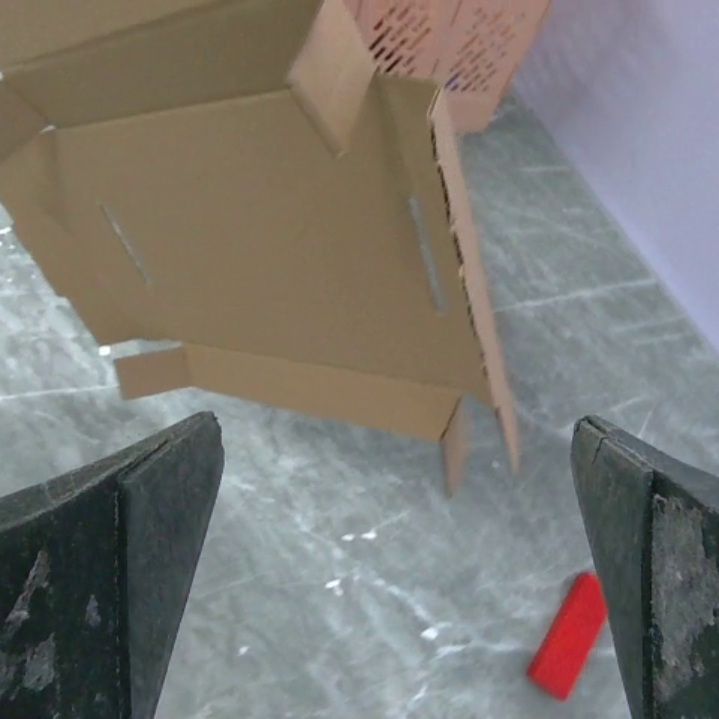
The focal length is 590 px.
the crate near (x=465, y=44) is the destination; in depth from the camera, the cardboard near (x=208, y=171) goes farther
Best lateral move for the gripper to line up with the cardboard near (x=208, y=171): left.
In the image, the sideways direction toward the crate near (x=465, y=44) for the gripper is right.
In terms of distance from the viewer, the cardboard near (x=208, y=171) is, compared with the small red block near (x=554, y=667), closer.
